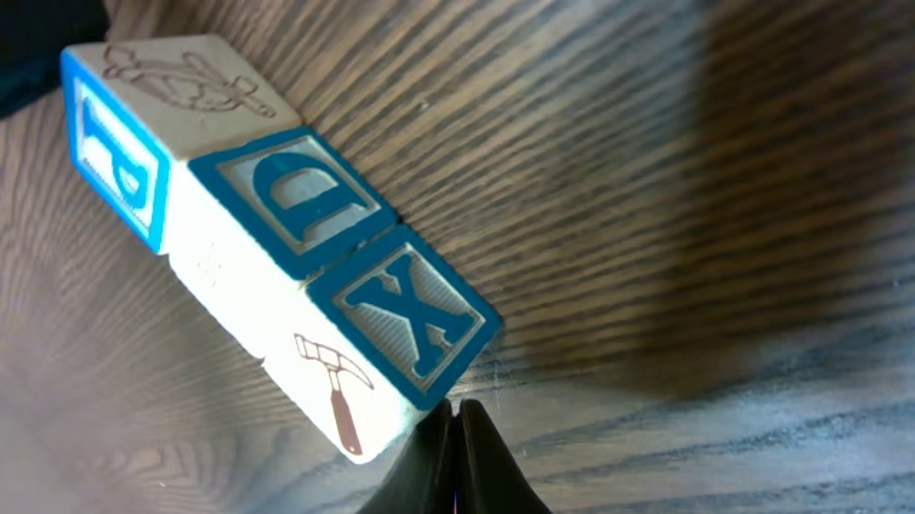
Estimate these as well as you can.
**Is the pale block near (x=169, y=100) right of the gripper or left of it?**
Left

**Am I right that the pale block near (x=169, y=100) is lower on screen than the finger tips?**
No

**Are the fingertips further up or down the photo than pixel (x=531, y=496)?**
Up

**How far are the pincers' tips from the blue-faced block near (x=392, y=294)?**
3.1 cm

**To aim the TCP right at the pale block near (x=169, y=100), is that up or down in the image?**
Up

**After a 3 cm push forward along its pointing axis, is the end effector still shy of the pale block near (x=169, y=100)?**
No

